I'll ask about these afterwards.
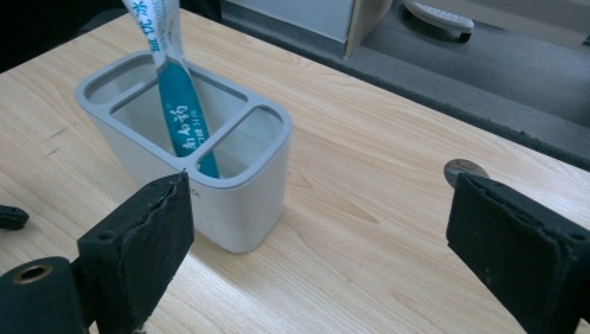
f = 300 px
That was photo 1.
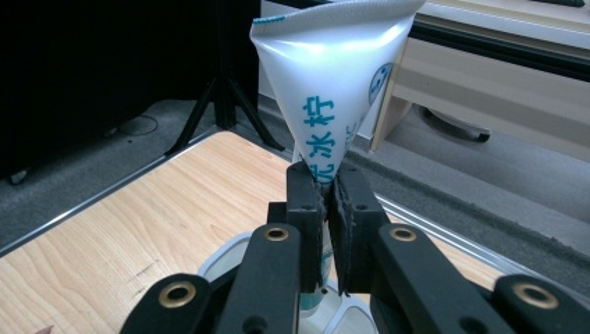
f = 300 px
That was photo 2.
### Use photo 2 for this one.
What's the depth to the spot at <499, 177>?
1.475 meters

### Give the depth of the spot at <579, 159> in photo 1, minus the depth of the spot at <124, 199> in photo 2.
0.703 meters

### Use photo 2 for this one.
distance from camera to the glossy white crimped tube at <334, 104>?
0.080 meters

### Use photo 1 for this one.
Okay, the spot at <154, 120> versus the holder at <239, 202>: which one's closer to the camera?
The holder at <239, 202>

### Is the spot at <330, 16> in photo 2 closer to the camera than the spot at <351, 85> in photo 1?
Yes

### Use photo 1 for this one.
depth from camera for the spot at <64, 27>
1.242 meters

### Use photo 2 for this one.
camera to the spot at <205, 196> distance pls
0.465 meters

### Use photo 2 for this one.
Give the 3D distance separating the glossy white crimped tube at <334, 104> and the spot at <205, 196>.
0.417 meters

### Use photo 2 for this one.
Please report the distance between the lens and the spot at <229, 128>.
1.649 meters

